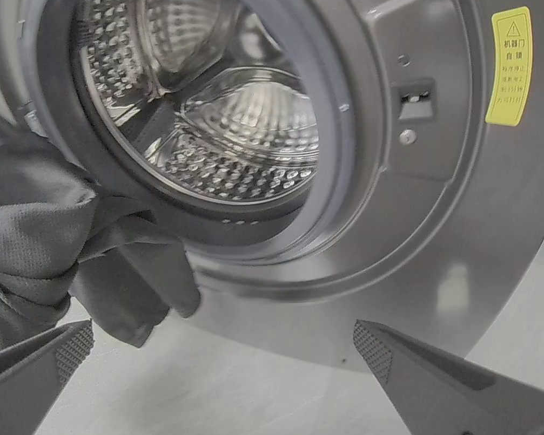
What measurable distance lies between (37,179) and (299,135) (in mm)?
424

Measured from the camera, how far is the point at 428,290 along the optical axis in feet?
0.748

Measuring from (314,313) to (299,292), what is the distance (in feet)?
0.130

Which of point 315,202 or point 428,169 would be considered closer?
point 428,169

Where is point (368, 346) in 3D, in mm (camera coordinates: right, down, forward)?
(37, 48, 102)

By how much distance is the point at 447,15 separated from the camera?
3.76 inches

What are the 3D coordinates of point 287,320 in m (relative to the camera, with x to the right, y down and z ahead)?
(0.023, 0.135, 0.367)

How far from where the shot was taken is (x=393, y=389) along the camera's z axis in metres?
0.086

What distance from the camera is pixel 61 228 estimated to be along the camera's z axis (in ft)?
0.414

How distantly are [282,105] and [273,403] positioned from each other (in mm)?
520

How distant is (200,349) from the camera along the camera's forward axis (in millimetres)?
555

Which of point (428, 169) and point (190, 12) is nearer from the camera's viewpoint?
point (428, 169)

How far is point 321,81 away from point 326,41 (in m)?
0.021

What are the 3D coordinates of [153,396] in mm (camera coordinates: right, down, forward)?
(-222, 374, 492)

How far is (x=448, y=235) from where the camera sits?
0.179 meters

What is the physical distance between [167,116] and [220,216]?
0.977 feet

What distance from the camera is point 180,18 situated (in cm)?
39.4

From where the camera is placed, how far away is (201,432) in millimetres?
431

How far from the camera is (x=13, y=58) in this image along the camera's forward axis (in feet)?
0.606

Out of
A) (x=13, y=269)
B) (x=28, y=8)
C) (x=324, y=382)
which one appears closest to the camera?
(x=13, y=269)

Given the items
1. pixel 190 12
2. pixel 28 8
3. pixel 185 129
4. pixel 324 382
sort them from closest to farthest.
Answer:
pixel 28 8 → pixel 190 12 → pixel 324 382 → pixel 185 129

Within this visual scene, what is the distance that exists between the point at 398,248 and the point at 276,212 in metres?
0.139

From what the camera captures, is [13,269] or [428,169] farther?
[428,169]
